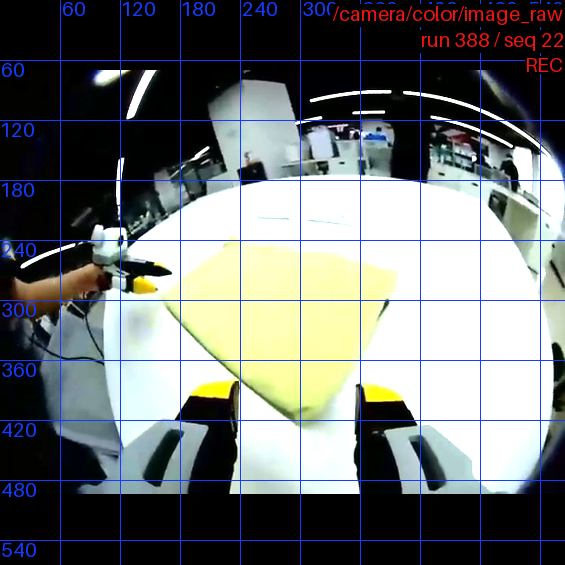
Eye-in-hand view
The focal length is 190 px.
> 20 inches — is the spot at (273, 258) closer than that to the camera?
yes
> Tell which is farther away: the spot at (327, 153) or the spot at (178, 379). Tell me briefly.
Farther: the spot at (327, 153)
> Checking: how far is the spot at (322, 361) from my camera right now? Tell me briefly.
About 6.4 inches from the camera.
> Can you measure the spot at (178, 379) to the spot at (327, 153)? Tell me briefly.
Estimated: 100.5 inches.
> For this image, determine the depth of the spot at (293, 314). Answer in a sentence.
It's 8.4 inches away.
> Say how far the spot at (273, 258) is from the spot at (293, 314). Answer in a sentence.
I get 5.5 inches.
